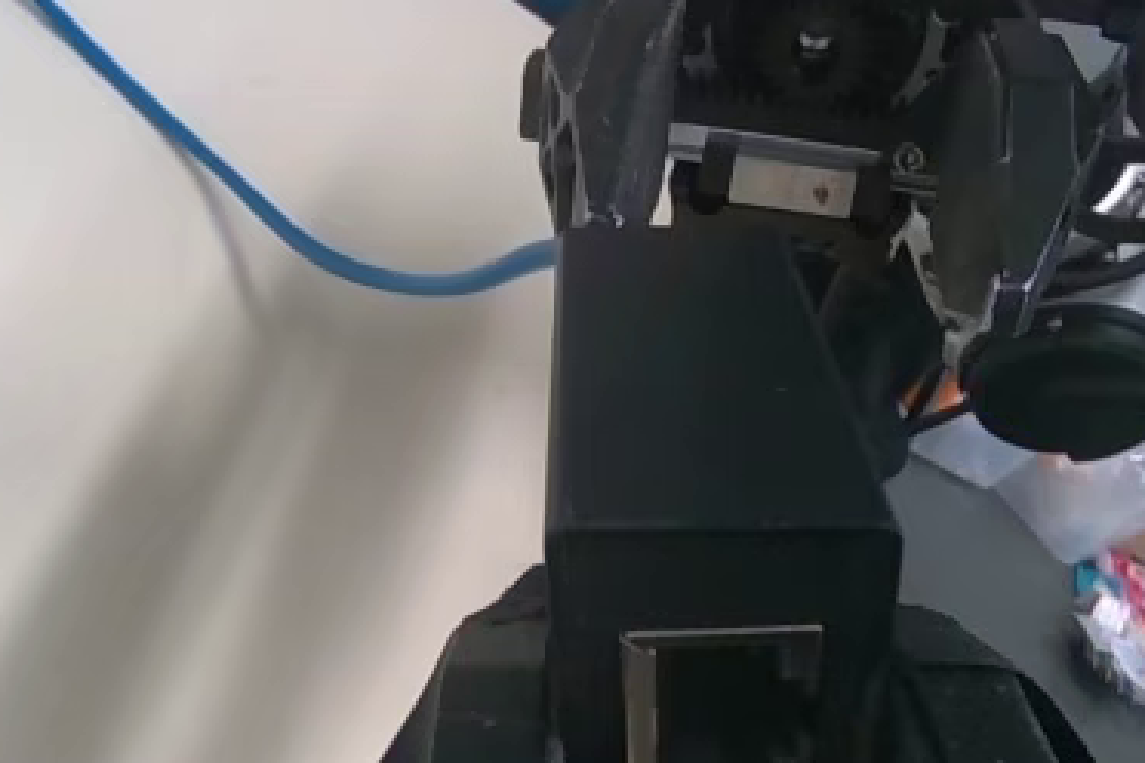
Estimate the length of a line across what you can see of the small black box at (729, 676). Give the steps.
Actual size ~ 2.0 cm
Endpoints: (552, 676), (878, 676)
Size in the image = 878 - 552 = 326 px
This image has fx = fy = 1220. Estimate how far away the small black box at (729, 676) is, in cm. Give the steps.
Depth = focal length * actual size / size in the image = 1220 * 2.0 / 326 = 7.5 cm
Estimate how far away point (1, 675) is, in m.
0.215
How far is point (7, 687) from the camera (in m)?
0.214
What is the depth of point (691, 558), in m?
0.071
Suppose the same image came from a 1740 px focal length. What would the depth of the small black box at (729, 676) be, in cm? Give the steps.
Depth = focal length * actual size / size in the image = 1740 * 2.0 / 326 = 10.7 cm
